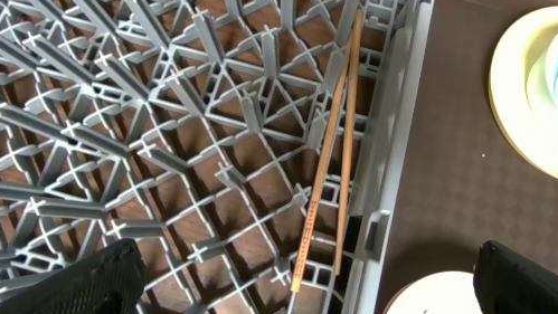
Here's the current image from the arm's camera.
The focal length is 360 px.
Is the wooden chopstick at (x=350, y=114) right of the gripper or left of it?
right
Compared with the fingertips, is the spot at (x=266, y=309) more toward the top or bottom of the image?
bottom
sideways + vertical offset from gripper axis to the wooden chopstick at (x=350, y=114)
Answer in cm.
right 4.2 centimeters and down 5.6 centimeters
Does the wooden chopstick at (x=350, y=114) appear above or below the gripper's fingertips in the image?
above
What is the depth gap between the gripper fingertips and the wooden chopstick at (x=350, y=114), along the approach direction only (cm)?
about 22.9 centimeters
